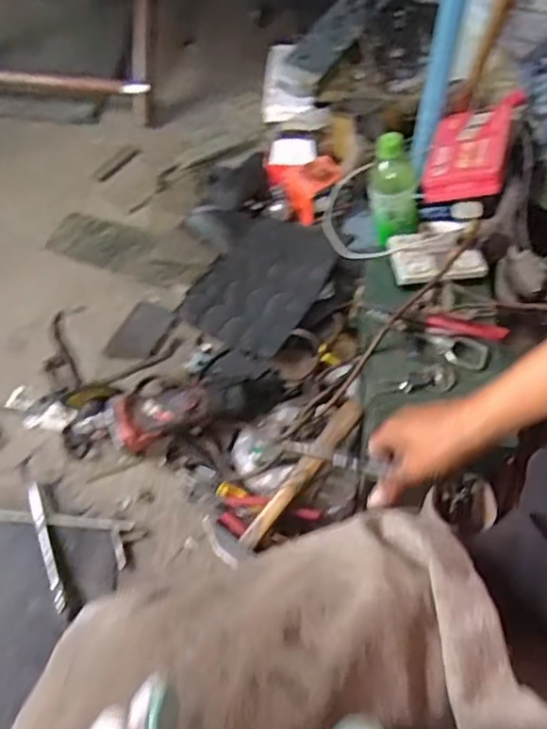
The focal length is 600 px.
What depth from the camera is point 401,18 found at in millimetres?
1098

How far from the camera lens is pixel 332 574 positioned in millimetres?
335

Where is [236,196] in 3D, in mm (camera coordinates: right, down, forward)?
(-59, -258, 1031)

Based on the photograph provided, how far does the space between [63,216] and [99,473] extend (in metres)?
0.498

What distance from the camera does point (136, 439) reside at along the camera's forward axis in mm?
793

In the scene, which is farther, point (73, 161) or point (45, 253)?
point (73, 161)

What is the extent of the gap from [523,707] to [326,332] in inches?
27.10

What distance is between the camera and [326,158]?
105.2 cm

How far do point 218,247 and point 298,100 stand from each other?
14.16 inches

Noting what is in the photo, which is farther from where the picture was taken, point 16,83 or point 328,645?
point 16,83

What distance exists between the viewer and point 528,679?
0.957 feet

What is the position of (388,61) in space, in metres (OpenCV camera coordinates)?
(0.197, -0.496, 1.103)

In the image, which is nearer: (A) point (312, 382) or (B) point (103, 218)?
(A) point (312, 382)

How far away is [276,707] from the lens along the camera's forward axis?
0.839 feet

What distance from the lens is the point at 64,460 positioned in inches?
32.02

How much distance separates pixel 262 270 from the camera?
96.0cm

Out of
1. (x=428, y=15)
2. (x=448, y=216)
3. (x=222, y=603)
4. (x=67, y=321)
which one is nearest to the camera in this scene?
(x=222, y=603)

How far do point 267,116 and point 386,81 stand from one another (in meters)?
0.226

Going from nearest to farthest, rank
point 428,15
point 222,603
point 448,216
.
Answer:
point 222,603 < point 448,216 < point 428,15

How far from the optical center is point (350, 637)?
283 millimetres

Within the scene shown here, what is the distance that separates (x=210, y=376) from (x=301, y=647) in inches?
24.80

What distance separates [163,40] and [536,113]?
88.3cm

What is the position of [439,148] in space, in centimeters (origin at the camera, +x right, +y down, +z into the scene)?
(22.7, -28.0, 85.8)
